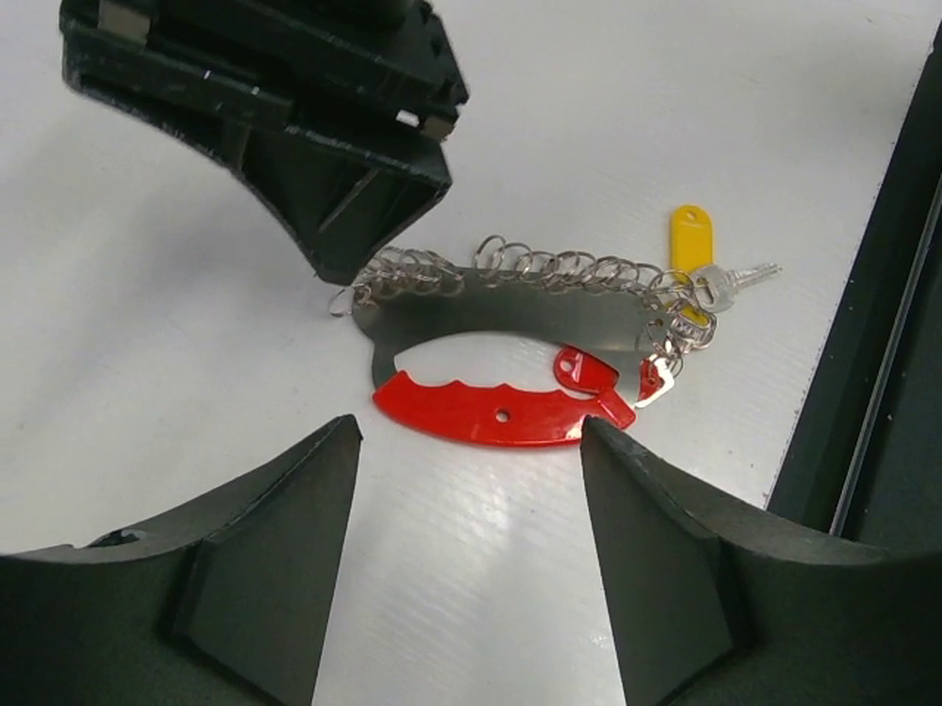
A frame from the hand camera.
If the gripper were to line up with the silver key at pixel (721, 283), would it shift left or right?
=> right
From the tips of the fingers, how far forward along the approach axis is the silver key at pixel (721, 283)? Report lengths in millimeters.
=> 135
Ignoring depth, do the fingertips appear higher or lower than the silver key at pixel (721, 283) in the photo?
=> lower
